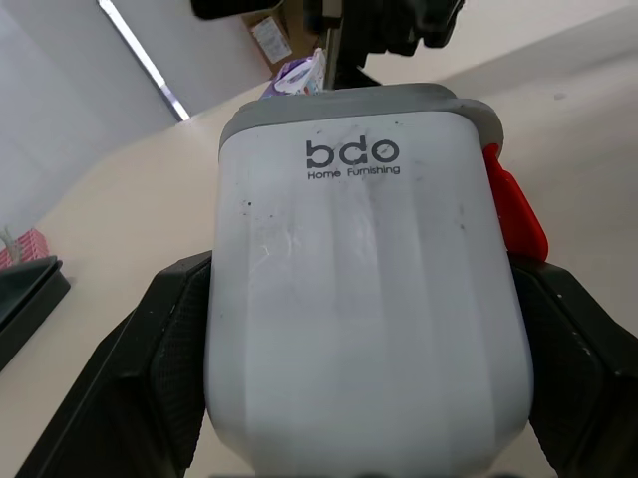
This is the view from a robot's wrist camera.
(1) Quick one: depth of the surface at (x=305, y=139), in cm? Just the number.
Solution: 8.5
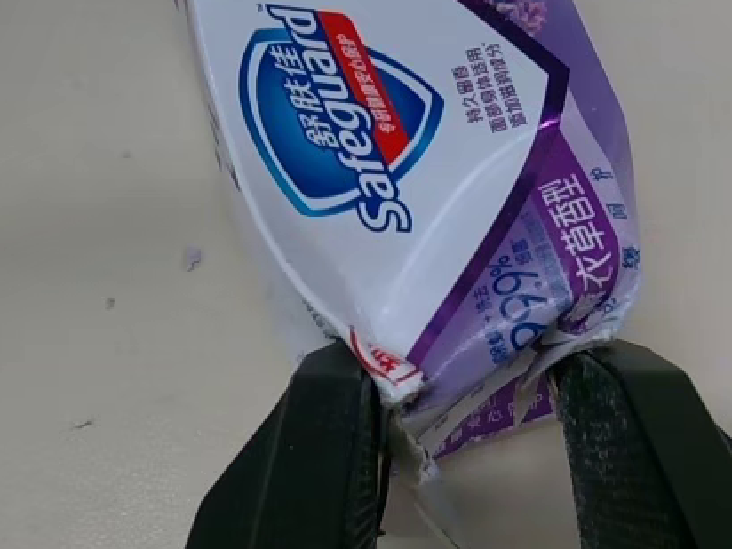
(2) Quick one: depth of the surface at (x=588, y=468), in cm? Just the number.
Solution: 8.3
